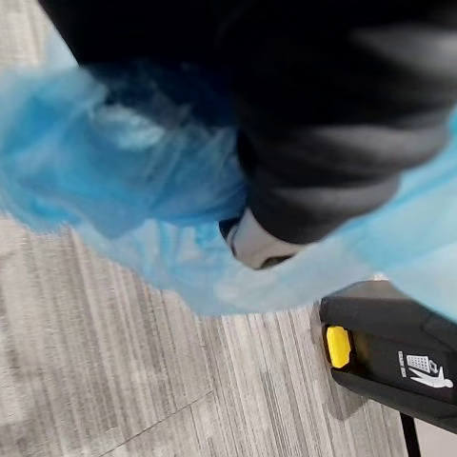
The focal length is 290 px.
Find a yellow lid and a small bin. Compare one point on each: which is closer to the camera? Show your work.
Yellow lid: pixel (337, 337), depth ≈ 88.8 cm
Small bin: pixel (441, 371), depth ≈ 62.6 cm
Comparison: 62.6 < 88.8
Closer to the camera: small bin
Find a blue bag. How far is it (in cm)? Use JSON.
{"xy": [113, 151], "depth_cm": 8.2}
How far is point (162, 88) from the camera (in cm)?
7.3
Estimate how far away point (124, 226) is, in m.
0.101
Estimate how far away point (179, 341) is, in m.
0.671
